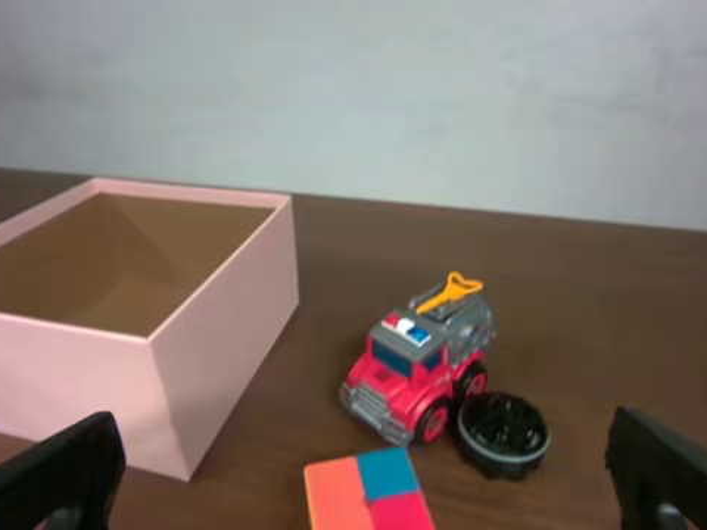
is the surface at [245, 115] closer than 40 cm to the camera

no

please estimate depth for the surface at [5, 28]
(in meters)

0.66 m

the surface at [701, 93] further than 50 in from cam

no

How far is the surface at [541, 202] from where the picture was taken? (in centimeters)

58 cm

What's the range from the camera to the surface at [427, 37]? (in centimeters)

53 cm

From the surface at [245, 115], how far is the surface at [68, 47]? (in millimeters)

268 mm

